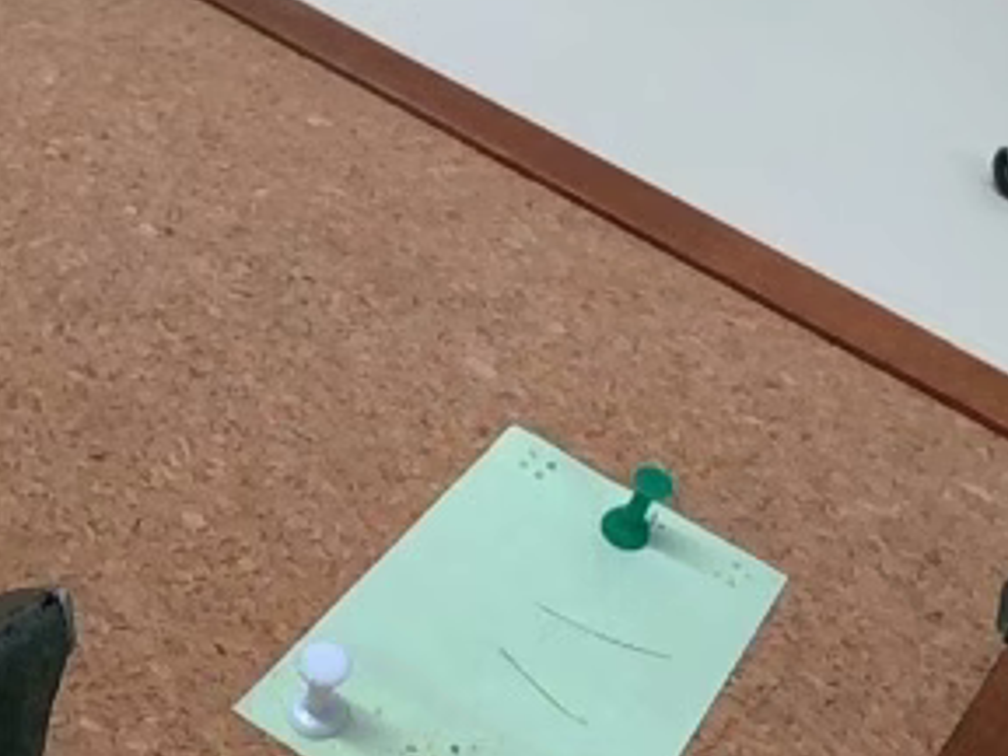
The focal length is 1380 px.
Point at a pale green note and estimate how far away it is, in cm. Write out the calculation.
Location: (526, 652)
Opposite edges: (377, 566), (681, 754)
Span in pixels = sqrt((681 - 377)^2 + (754 - 566)^2) = 357 px
Real span: about 5.0 cm
Distance from the camera = focal length * real span / span in pixels = 1380 * 5.0 / 357 = 19.3 cm
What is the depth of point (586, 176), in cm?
29.4
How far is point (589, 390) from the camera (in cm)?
24.1
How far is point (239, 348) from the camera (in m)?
0.23
